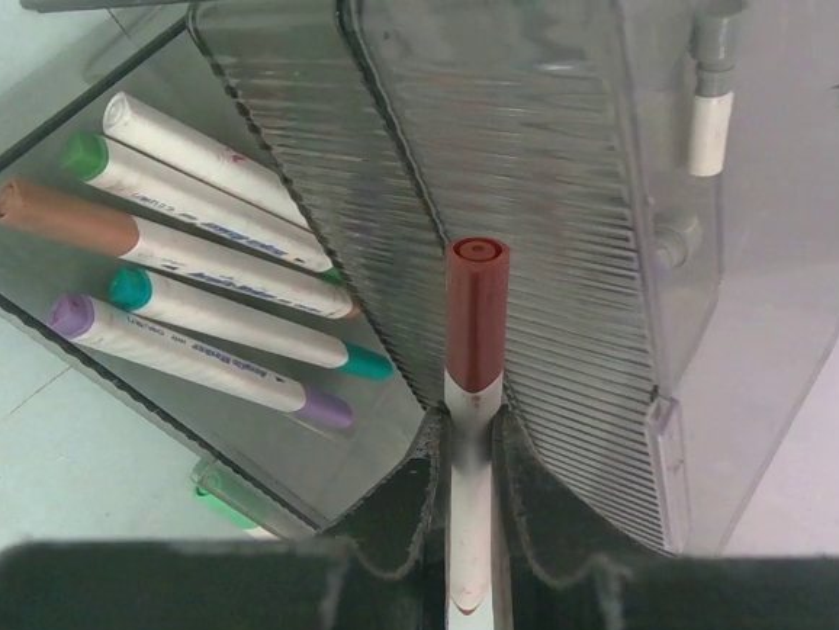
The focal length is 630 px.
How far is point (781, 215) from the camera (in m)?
0.279
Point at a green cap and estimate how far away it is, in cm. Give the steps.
Position in the image: (83, 160)
Opposite edges: (74, 174), (99, 135)
Apparent size = sqrt((99 - 74)^2 + (174 - 135)^2) = 46 px
True size ≈ 1.2 cm
Distance from the camera = focal length * true size / apparent size = 630 * 1.2 / 46 = 16.4 cm
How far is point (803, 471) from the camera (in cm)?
51.4
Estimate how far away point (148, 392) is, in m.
0.210
